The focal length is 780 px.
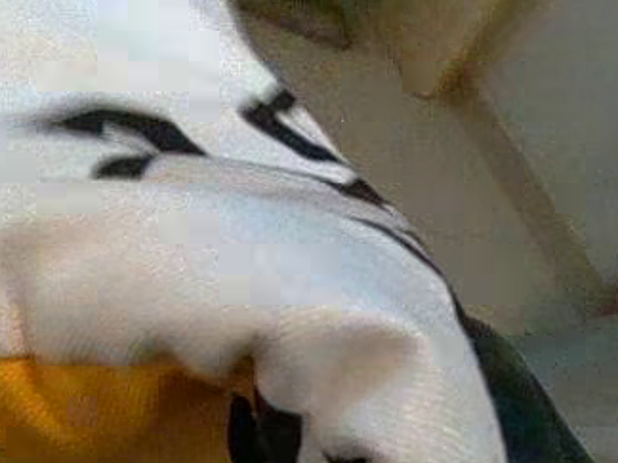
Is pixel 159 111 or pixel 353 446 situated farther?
pixel 159 111

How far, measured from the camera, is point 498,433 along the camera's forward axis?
0.197 feet

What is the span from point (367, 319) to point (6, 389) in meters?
0.036

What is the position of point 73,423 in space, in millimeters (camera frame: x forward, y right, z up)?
(79, -24, -20)

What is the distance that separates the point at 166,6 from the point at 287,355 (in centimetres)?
12.6

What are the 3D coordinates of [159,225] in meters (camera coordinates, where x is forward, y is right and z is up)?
(0.066, -0.012, 0.000)

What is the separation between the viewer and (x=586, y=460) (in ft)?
0.218

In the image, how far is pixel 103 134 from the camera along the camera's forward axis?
0.124m

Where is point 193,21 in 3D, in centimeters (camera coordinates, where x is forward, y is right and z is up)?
(16.8, -2.4, 4.4)

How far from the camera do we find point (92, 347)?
0.221ft

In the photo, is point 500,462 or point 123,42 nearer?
point 500,462

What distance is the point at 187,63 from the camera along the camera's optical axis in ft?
0.512

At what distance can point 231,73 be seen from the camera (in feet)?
0.518

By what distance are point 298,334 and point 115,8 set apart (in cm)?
12.4

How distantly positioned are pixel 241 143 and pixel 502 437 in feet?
0.279

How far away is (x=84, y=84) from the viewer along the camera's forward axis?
142 millimetres

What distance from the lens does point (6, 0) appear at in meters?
0.160

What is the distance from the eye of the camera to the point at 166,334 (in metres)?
0.064

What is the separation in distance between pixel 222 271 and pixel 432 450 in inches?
0.85
